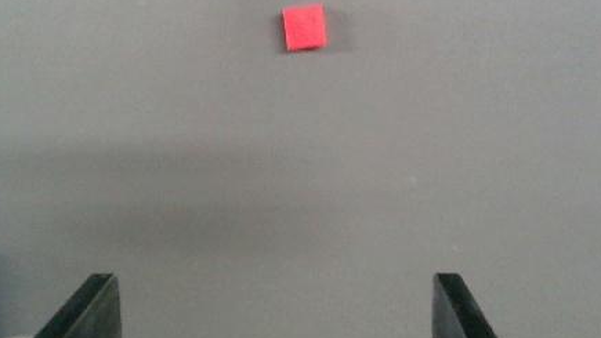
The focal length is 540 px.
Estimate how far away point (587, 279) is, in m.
0.55
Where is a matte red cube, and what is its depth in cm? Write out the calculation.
Location: (304, 22)
Opposite edges: (303, 7), (306, 48)
Size in the image = √((306 - 303)² + (48 - 7)²) = 41 px
Real size ≈ 3.8 cm
Depth = focal length · real size / size in the image = 540 · 3.8 / 41 = 50.0 cm
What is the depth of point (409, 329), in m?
0.56
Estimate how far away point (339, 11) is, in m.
0.51
